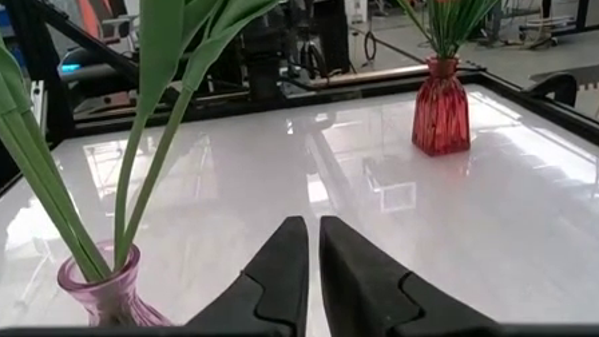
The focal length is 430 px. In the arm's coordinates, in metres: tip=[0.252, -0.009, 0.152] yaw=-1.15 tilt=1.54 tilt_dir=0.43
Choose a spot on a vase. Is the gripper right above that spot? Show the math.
Vase: at (440, 129)
Going straight down, the gripper lands: below the image
Gap right in the image: about 0.163 m
Gap up in the image: about 0.370 m
Image right, in the arm's axes = (cos(yaw), sin(yaw)) = (cos(-1.15), sin(-1.15)) = (0.408, -0.913)
Image up, in the arm's axes = (-sin(yaw), cos(yaw)) = (0.913, 0.408)
Move = gap right * image right + gap up * image up = 0.163 * (0.408, -0.913) + 0.370 * (0.913, 0.408) = (0.404, 0.002) m
Target = tip + move = (0.252, -0.009) + (0.404, 0.002) = (0.656, -0.007) m
Length of the move = sqrt(0.404^2 + 0.002^2) = 0.404 m
Lined up (within 0.02 m)? 0.404 >= 0.02, so no
